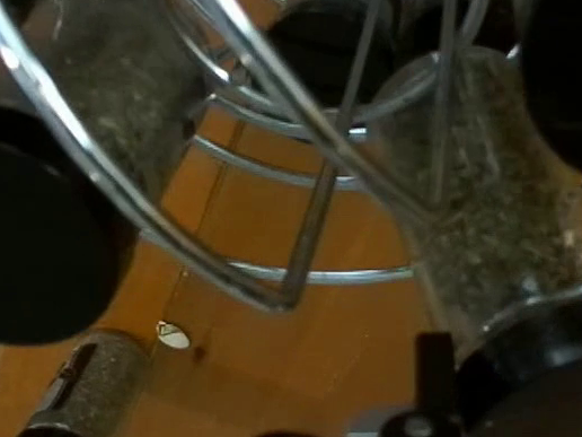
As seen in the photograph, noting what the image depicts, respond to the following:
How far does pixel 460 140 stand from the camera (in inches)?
7.20

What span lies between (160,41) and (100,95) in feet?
0.10

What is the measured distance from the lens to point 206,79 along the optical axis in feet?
0.68

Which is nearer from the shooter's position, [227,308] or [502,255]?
[502,255]

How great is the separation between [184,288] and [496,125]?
30.3 cm

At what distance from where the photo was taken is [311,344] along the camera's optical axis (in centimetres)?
47.1

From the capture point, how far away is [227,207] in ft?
1.40

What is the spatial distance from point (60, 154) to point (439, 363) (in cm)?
7.4

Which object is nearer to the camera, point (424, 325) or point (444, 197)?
point (444, 197)

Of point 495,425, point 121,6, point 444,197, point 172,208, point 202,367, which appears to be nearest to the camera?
point 495,425

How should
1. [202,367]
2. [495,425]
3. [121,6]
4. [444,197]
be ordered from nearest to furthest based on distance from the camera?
1. [495,425]
2. [444,197]
3. [121,6]
4. [202,367]

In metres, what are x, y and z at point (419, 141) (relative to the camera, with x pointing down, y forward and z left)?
(-0.017, 0.188, -0.029)

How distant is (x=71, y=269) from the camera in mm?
152

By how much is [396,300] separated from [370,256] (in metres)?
0.04

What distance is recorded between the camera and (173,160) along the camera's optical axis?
19.0cm

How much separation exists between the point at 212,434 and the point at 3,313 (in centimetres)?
38.2

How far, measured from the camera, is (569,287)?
0.500 ft

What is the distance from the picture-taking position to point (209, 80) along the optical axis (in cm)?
20.6

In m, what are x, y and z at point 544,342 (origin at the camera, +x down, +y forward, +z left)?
(0.022, 0.143, -0.045)

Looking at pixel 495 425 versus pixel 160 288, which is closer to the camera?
pixel 495 425

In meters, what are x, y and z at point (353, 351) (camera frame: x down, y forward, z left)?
(0.076, 0.468, -0.036)

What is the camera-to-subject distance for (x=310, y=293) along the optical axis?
1.480 feet
